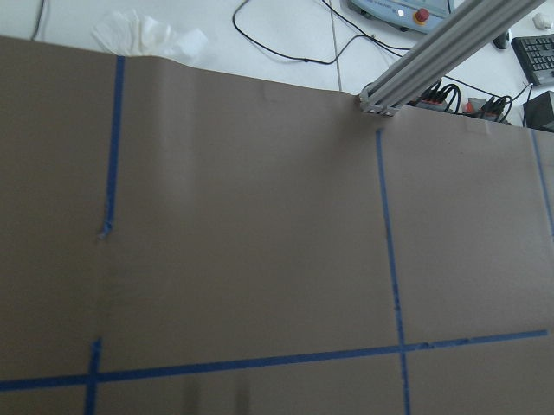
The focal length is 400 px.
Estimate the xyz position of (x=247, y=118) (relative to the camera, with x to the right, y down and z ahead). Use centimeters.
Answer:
(-4.3, -13.1, 57.4)

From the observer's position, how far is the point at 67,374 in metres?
0.41

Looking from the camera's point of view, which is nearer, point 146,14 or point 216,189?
point 216,189

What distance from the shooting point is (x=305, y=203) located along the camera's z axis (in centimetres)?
57.4

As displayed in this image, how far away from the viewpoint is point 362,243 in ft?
1.96

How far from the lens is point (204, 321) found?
476 millimetres

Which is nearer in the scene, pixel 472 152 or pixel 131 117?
pixel 131 117

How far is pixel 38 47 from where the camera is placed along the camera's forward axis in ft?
1.59

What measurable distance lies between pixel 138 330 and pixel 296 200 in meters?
0.26

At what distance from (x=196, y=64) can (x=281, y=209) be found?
0.31m

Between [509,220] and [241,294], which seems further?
[509,220]

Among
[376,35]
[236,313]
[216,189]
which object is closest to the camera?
[236,313]

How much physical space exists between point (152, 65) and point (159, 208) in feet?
0.65

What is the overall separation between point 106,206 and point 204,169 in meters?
0.13

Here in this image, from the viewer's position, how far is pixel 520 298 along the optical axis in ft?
2.29

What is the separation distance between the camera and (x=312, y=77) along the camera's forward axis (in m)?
0.77

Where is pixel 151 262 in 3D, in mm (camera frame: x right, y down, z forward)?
(-147, 61, 469)

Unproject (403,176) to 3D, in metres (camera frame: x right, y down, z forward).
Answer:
(0.208, -0.055, 0.664)

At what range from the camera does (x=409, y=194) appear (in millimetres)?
659

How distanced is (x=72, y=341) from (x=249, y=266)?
213 millimetres

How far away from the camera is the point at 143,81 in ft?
1.73

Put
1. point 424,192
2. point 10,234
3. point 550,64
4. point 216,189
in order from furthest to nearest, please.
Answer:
point 550,64 → point 424,192 → point 216,189 → point 10,234

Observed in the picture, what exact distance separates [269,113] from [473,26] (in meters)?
0.28
